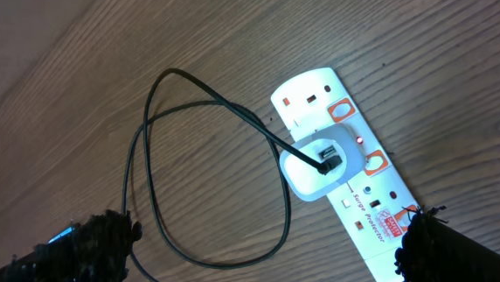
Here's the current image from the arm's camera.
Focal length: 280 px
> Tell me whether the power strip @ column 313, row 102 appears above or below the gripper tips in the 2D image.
Above.
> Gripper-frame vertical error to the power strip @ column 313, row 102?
Down: 0.8in.
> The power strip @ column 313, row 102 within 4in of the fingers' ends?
No.
